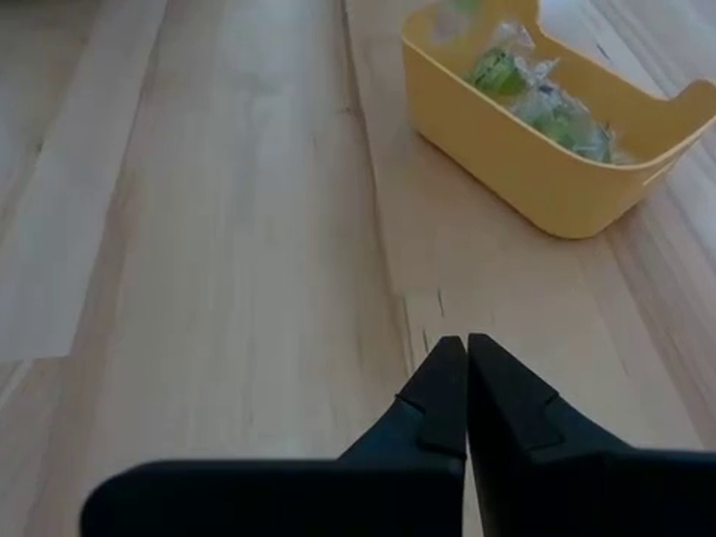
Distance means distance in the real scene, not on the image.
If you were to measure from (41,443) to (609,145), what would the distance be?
11.33 inches

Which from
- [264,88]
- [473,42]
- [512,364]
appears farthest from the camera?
[264,88]

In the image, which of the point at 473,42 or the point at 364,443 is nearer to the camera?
the point at 364,443

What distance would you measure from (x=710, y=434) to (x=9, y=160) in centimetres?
37.3

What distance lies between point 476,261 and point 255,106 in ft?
0.575

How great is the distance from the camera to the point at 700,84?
22.2 centimetres

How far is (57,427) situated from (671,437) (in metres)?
0.239

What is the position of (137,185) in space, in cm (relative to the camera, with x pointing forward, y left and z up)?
(27.3, 11.7, 4.4)

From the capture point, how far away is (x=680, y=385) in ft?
0.625

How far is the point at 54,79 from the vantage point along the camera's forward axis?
334 mm

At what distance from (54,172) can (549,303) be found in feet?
0.890

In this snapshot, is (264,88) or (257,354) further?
(264,88)

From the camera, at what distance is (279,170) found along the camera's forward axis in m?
0.276

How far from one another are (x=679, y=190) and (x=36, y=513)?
0.330m

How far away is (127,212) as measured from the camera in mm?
261

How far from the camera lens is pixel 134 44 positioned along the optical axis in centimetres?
35.9

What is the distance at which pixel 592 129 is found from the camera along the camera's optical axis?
0.781 ft

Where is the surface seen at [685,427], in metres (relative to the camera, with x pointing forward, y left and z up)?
(0.180, -0.131, -0.064)

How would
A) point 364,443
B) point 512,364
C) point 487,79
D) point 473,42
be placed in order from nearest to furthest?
1. point 364,443
2. point 512,364
3. point 487,79
4. point 473,42

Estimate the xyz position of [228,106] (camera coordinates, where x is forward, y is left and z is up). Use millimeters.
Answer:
(313, 80, 101)

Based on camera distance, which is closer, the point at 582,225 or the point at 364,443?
the point at 364,443

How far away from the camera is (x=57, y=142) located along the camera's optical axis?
29.6cm

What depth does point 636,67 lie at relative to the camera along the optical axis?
0.330m
